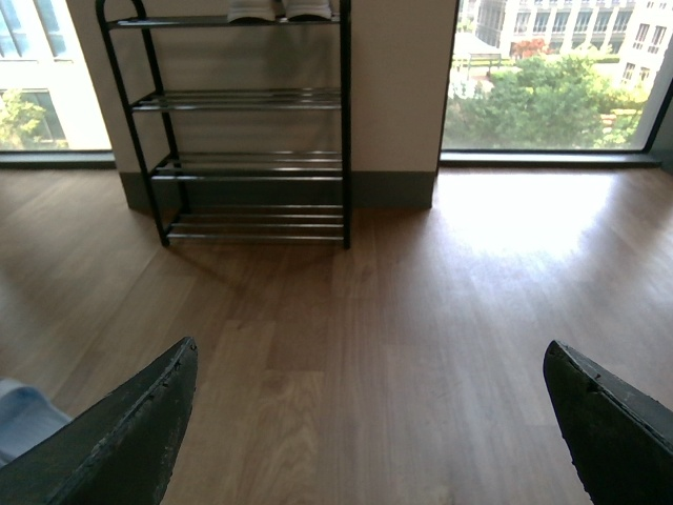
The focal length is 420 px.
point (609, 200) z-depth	51.6 in
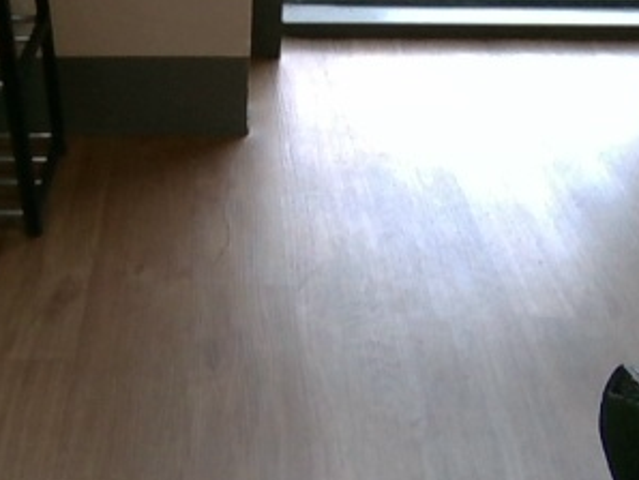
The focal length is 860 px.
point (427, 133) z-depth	47.4 in
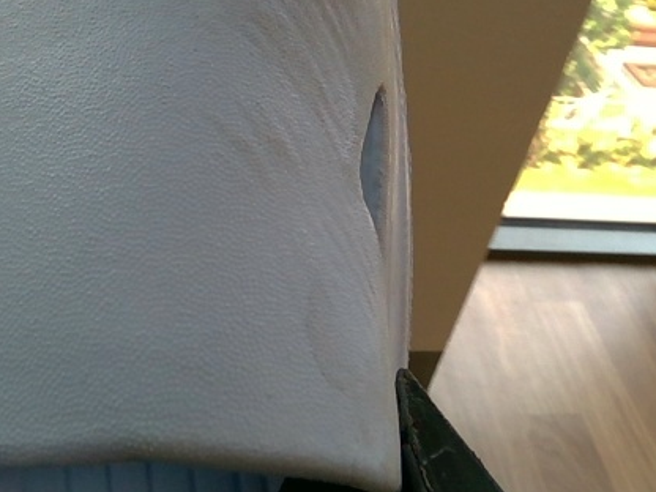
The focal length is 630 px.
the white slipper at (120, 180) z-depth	2.7 in
